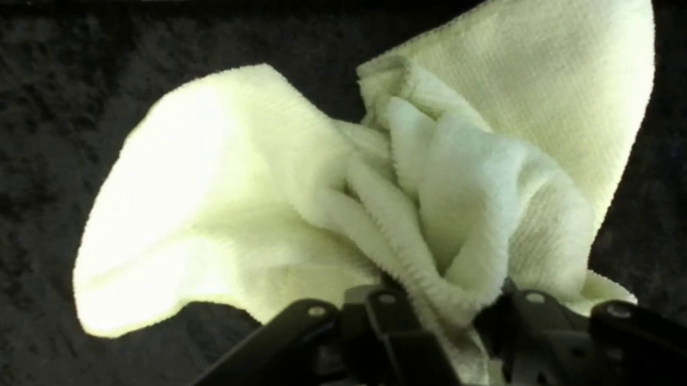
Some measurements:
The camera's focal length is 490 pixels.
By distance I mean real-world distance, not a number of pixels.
the point at <329, 139> to the point at <249, 298> dist: 2.6 inches
distance between the point at <236, 272> and the point at <337, 166>: 2.1 inches
the point at <236, 272> depth estimate: 6.9 inches
the point at <337, 166> camera depth: 6.5 inches
